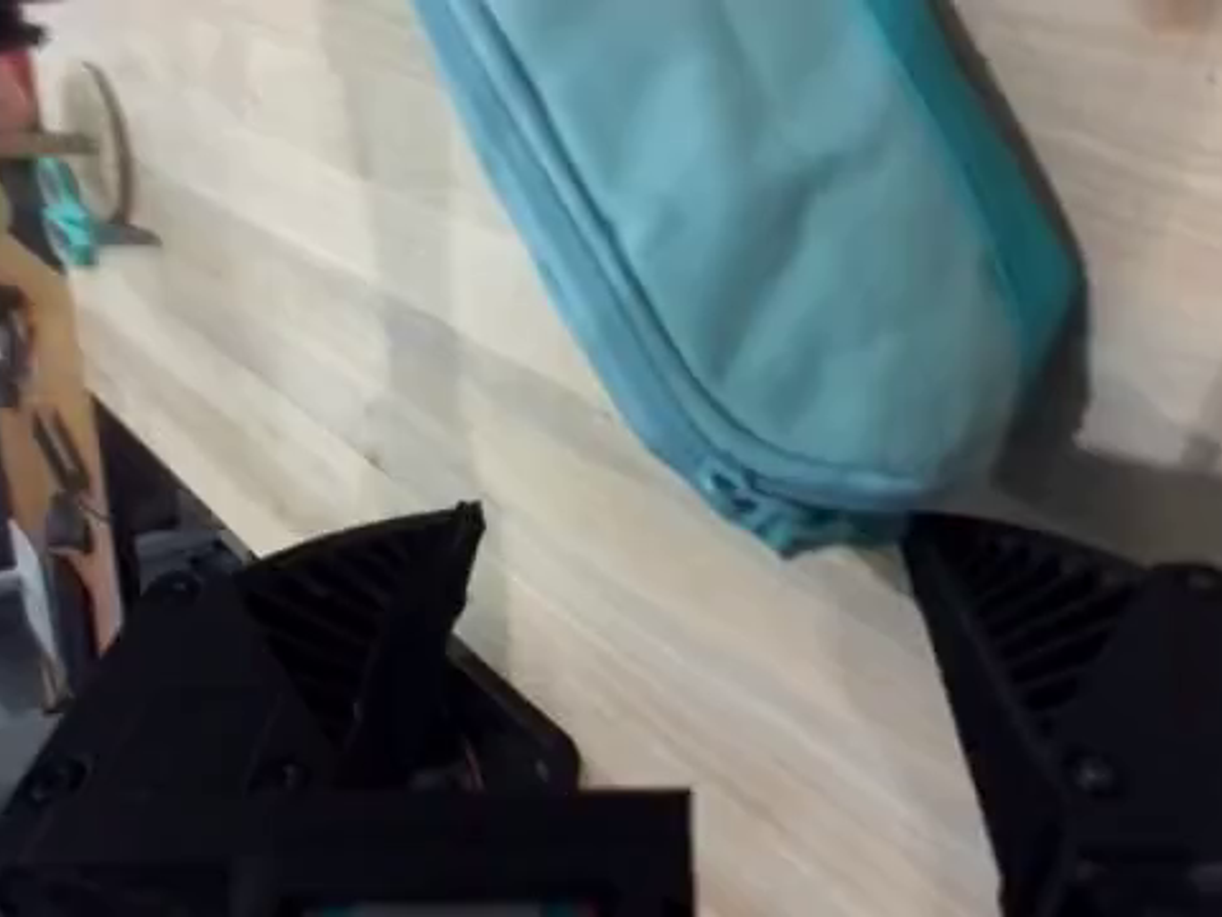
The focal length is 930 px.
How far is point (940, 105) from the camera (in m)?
0.193
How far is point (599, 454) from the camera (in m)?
0.335
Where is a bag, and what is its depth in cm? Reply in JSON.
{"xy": [808, 258], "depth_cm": 18.0}
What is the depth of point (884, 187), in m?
0.184
